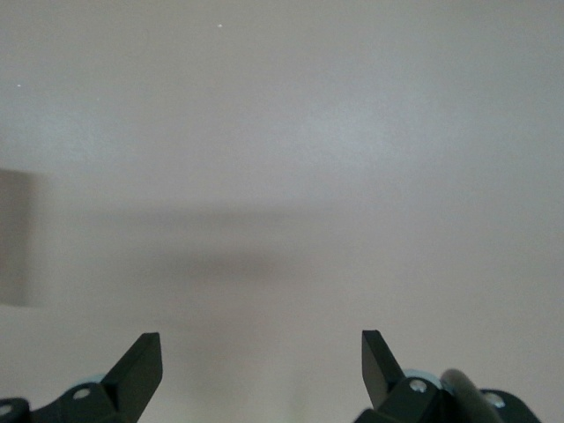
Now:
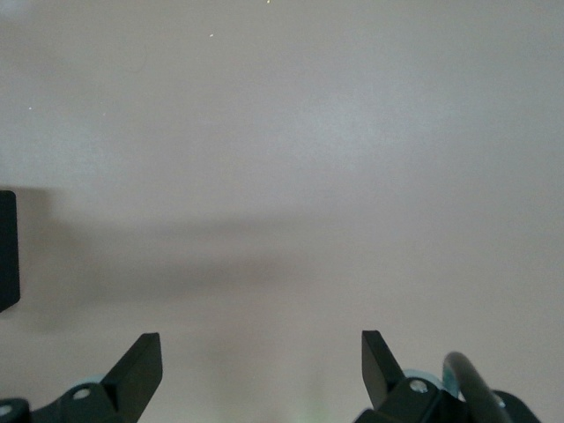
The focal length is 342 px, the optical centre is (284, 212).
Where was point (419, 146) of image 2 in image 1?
[429, 164]
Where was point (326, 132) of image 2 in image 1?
[333, 140]
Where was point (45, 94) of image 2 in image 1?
[36, 72]
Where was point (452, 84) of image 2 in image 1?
[471, 101]
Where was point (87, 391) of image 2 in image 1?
on the gripper
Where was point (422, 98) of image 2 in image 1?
[438, 113]
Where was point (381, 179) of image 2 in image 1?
[386, 195]
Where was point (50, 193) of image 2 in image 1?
[33, 178]
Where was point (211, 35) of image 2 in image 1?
[220, 25]
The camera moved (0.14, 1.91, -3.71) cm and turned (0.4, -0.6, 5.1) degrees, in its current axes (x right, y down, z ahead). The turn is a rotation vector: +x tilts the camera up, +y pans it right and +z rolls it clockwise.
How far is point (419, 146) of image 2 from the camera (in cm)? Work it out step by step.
Same point in image 1: (429, 164)
Lens distortion: small
Corrected for the turn = (429, 164) rotated by (-0.4, 0.6, -5.1) degrees = (428, 153)
Shift in x = 428 - 419 = 9 px, too small to triangulate
Depth by eye: about 60.3 cm
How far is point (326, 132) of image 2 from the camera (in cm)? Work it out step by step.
Same point in image 1: (333, 140)
Lens distortion: small
Corrected for the turn = (333, 140) rotated by (-0.4, 0.6, -5.1) degrees = (330, 138)
Shift in y = 138 - 132 = 6 px, too small to triangulate
Depth by eye: about 60.7 cm
